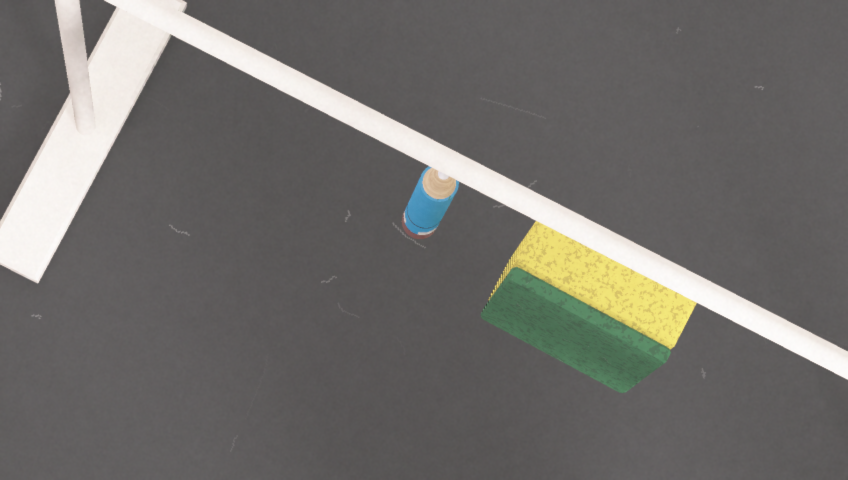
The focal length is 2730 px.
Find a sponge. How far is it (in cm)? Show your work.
Location: (586, 309)
Edge pixels: (505, 268), (670, 353)
Size in the image = √((670 − 505)² + (353 − 268)²) = 186 px
Real size ≈ 7.3 cm
Distance from the camera = focal length × real size / size in the image = 2730 × 7.3 / 186 = 107.1 cm
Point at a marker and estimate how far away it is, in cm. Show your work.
Location: (428, 203)
Edge pixels: (411, 197), (444, 213)
Size in the image = √((444 − 411)² + (213 − 197)²) = 37 px
Real size ≈ 1.5 cm
Distance from the camera = focal length × real size / size in the image = 2730 × 1.5 / 37 = 110.7 cm
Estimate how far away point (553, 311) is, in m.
1.095
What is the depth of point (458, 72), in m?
1.396
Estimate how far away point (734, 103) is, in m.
1.406
